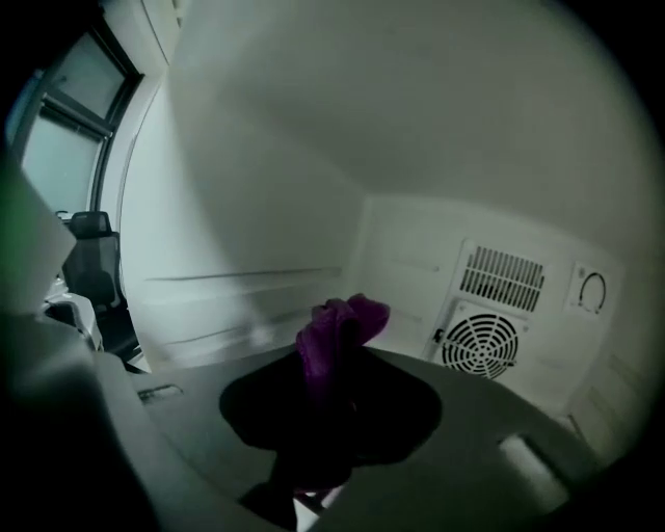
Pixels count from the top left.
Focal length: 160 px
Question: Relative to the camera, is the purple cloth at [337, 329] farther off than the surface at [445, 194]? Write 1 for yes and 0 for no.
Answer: 0

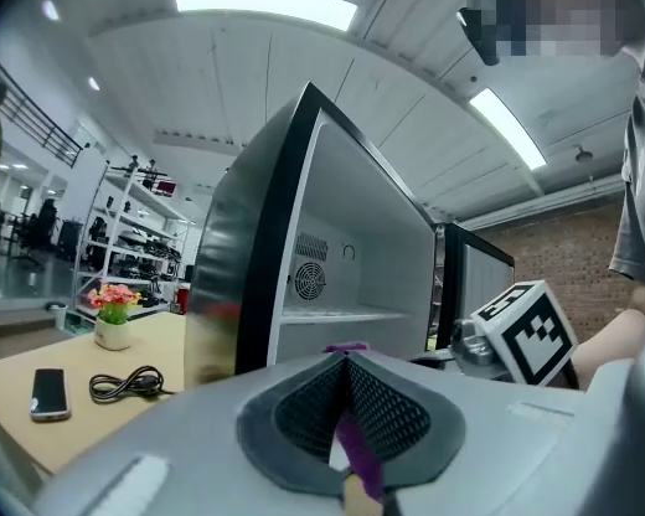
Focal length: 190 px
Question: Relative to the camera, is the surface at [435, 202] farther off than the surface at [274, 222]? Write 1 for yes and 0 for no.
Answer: 1

